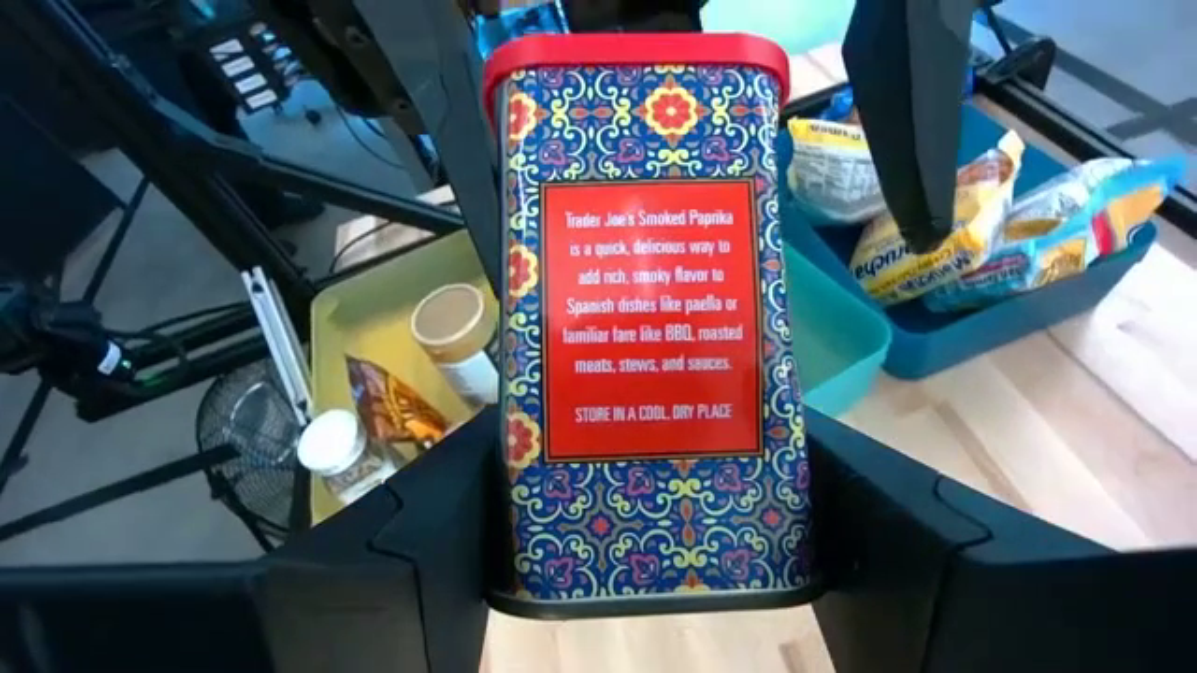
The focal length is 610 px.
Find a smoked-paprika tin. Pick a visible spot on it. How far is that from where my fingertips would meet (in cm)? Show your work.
Where the fingertips would meet: at (652, 437), depth ≈ 10.9 cm
Smoked-paprika tin: at (655, 449), depth ≈ 7.8 cm
Ahead = object depth - fingertip depth = 7.8 - 10.9 = -3.1 cm
Right of the fingertips ≈ -0.3 cm
Down from the fingertips ≈ -0.4 cm
Total distance = √(ahead² + right² + down²) = √((-3.1)² + (-0.3)² + (-0.4)²) = 3.1 cm
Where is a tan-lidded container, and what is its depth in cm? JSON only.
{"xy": [455, 318], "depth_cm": 44.2}
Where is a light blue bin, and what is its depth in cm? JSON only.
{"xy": [842, 329], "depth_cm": 44.6}
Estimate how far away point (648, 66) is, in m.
0.09
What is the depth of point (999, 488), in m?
0.38
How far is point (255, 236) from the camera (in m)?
0.55
